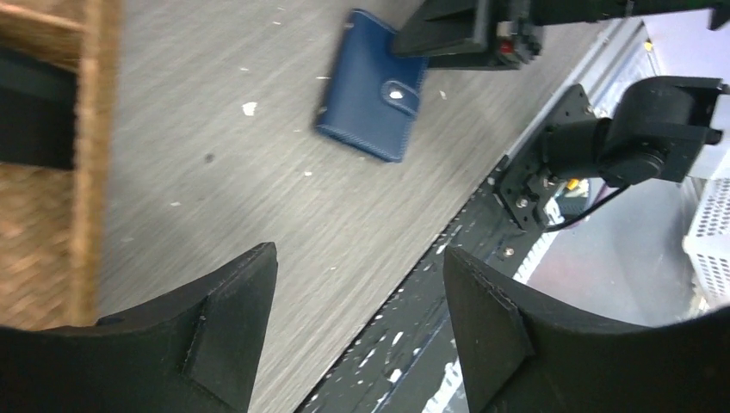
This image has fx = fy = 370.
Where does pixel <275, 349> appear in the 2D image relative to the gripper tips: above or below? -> Below.
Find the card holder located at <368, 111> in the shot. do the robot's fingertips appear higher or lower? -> Lower.
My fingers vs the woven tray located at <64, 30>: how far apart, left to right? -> 13.2 centimeters left.
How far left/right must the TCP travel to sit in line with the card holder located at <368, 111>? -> 0.7 centimeters right.
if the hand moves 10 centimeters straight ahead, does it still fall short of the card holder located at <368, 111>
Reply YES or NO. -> YES.
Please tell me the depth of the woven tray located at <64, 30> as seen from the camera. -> 16.7 centimeters.
